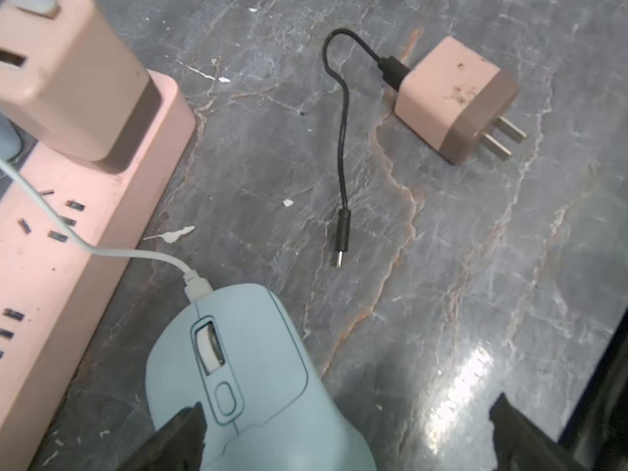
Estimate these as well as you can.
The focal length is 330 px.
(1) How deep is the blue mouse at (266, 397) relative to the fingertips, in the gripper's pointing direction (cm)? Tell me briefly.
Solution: Estimated 1.5 cm.
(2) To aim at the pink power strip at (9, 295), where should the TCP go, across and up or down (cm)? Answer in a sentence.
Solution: Go 12.5 cm to the left and 1.5 cm up.
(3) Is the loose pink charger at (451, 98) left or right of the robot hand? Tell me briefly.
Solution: right
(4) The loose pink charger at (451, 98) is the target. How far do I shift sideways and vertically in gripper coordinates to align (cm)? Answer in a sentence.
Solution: The in-plane displacement from the gripper axis to the loose pink charger at (451, 98) amounts to 4.9 cm to the right and 7.2 cm up.
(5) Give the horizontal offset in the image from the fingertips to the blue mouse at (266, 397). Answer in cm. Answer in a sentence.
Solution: That's 2.7 cm to the left.
